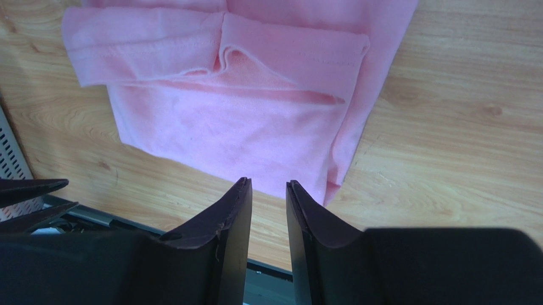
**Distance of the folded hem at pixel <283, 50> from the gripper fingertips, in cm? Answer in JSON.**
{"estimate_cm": 7.3}

